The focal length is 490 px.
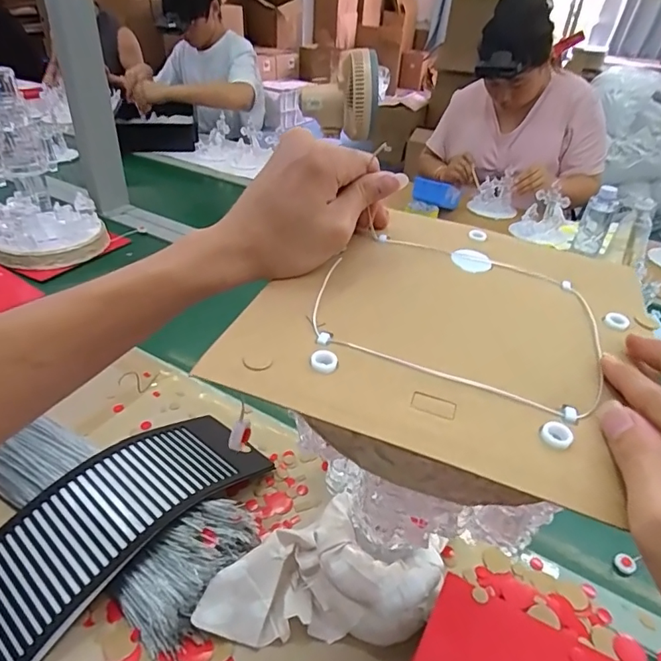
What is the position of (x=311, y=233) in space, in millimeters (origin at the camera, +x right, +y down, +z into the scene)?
(-11, -55, 277)

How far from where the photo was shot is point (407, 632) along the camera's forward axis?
43.0cm

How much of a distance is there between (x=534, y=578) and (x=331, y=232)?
0.436m

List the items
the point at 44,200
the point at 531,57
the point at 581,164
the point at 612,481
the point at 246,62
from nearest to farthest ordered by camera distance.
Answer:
the point at 612,481 < the point at 44,200 < the point at 531,57 < the point at 581,164 < the point at 246,62

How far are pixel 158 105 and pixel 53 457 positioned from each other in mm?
1568

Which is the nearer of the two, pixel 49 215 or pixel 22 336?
pixel 22 336

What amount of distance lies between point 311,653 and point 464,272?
14.15 inches

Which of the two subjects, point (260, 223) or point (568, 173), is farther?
point (568, 173)

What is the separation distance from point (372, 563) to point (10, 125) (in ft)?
3.169

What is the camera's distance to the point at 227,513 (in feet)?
1.625

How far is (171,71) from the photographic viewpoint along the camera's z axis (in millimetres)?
1972

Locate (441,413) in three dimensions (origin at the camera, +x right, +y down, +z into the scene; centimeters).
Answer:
(5.0, 3.7, 21.9)

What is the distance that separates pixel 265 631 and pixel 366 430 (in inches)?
13.00

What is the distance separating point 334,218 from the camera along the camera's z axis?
27.8cm

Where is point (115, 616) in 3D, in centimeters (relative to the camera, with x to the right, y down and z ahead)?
(-19.8, 26.4, 44.8)

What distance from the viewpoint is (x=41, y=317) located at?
0.274m

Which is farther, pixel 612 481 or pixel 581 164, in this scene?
pixel 581 164

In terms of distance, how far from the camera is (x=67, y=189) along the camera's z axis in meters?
1.303

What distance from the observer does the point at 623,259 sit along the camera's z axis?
1.018 metres

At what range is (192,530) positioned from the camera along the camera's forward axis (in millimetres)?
476

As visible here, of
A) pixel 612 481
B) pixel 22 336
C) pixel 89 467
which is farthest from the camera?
pixel 89 467

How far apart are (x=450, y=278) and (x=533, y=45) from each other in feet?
3.857

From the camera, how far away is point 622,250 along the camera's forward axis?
3.339ft
